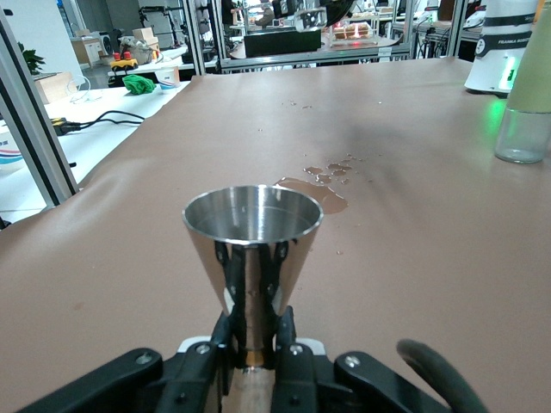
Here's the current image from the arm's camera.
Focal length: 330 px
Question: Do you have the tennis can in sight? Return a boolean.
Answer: False

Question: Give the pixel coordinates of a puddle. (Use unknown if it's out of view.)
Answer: 314,184

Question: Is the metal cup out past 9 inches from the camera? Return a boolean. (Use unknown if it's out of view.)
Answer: False

